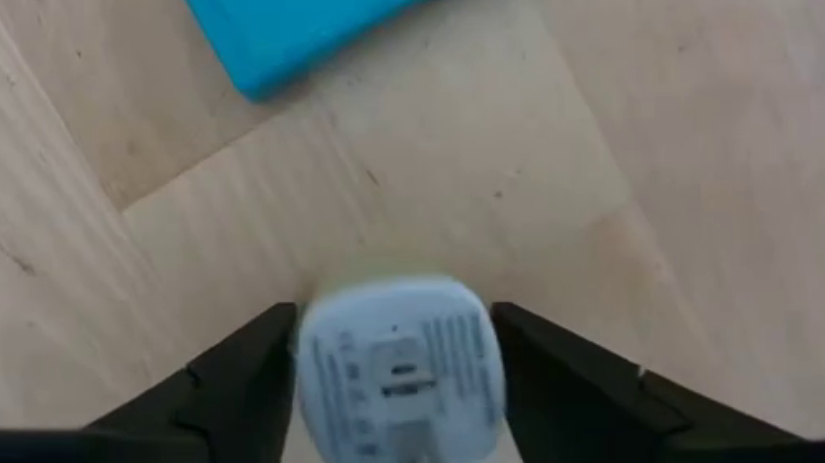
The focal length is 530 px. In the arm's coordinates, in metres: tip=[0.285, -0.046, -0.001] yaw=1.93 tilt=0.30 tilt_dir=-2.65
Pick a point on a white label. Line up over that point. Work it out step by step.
White label: pixel (400, 391)
Where the gripper would land: (393, 322)
Error right in the picture ≈ -0.001 m
Error up in the picture ≈ -0.003 m
Picture right, in the arm's axes = (cos(yaw), sin(yaw)) = (cos(1.93), sin(1.93)) = (-0.352, 0.936)
Picture up, in the arm's axes = (-sin(yaw), cos(yaw)) = (-0.936, -0.352)
Move = error right · picture right + error up · picture up = -0.001 · (-0.352, 0.936) + (-0.003) · (-0.936, -0.352) = (0.003, 0.000) m
New position = tip + move = (0.285, -0.046) + (0.003, 0.000) = (0.288, -0.046) m
Distance to move = √(0.003² + 0.000²) = 0.003 m
Lined up already (within 0.02 m)? 0.003 < 0.02, so yes
